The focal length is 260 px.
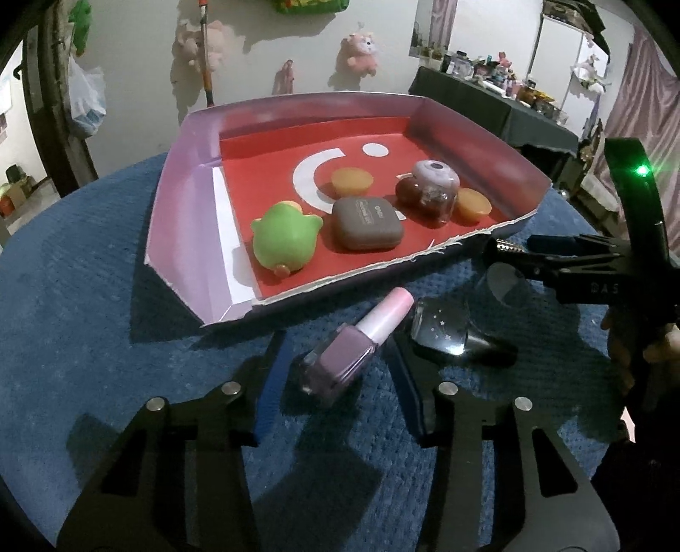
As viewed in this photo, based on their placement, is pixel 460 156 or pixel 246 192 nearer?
pixel 246 192

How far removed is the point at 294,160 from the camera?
270 mm

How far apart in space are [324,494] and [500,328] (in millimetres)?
155

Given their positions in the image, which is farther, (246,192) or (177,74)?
(177,74)

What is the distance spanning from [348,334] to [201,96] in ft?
4.305

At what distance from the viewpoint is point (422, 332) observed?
0.440 ft

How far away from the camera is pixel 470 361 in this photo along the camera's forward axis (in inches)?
5.57

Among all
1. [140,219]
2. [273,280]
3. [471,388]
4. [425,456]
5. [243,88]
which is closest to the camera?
[425,456]

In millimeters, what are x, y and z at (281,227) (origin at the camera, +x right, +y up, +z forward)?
(-33, 26, 153)

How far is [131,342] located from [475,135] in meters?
0.390

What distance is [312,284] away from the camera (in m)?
0.121

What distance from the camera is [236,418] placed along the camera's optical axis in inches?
2.51

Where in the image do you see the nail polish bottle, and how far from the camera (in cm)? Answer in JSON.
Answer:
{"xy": [340, 352], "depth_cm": 11.2}

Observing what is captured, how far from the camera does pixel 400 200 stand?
0.227 meters

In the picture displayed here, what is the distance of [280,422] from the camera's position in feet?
0.380

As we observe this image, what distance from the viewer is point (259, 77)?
94.7cm

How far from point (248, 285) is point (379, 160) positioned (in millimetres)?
214

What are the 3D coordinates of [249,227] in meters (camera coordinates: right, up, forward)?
(-0.071, 0.034, 0.200)
